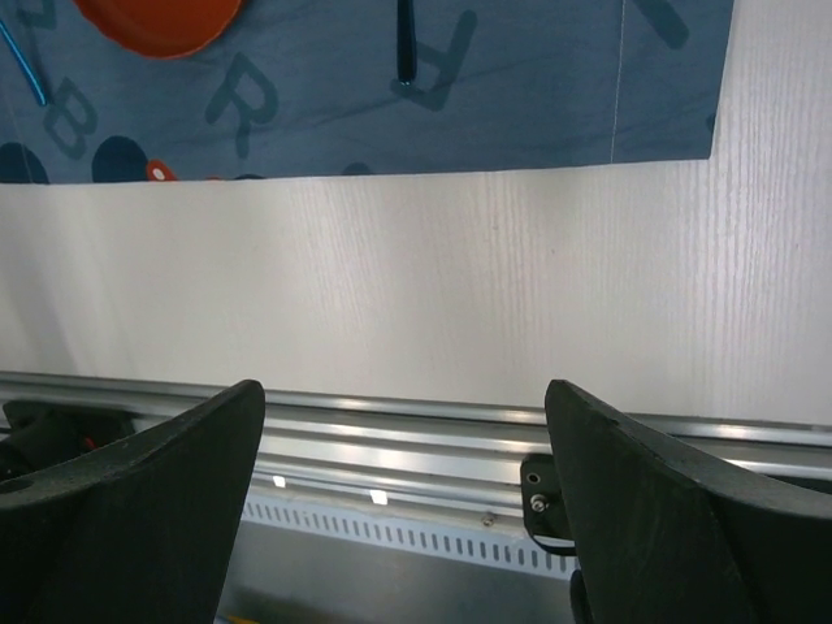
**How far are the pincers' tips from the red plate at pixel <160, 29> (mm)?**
Approximately 341mm.

